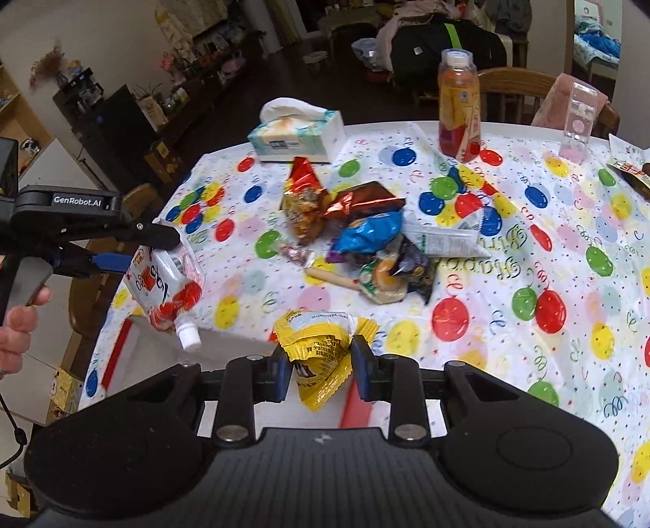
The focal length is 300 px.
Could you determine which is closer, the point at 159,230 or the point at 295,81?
the point at 159,230

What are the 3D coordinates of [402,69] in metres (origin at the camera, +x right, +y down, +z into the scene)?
(0.463, -1.160, 1.425)

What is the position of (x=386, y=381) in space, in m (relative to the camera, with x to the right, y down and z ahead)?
(0.020, 0.035, 0.090)

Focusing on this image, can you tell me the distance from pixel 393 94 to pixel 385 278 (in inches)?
84.99

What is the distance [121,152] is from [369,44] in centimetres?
211.9

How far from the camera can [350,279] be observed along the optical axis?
369 mm

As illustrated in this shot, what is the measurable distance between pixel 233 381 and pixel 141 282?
19.7cm

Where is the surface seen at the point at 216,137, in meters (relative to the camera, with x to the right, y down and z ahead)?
(-0.901, -1.140, 2.312)

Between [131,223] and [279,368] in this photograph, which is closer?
[279,368]

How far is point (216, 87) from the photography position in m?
2.756

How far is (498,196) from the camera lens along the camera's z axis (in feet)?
1.185

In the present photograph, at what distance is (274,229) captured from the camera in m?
0.464

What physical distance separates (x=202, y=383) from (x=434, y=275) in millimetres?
291

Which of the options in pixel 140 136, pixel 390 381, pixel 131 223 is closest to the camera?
pixel 390 381

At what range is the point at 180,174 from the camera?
213.4cm

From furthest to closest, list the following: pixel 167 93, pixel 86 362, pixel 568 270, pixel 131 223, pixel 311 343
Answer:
1. pixel 167 93
2. pixel 86 362
3. pixel 568 270
4. pixel 131 223
5. pixel 311 343

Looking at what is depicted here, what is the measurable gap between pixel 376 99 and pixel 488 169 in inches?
75.34

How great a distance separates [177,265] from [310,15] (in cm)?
504.0

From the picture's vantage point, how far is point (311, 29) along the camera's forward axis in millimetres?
3623

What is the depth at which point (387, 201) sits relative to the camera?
1.189ft

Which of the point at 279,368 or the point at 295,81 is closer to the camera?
the point at 279,368

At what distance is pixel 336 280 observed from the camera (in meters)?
0.376

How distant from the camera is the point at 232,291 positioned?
0.419 meters
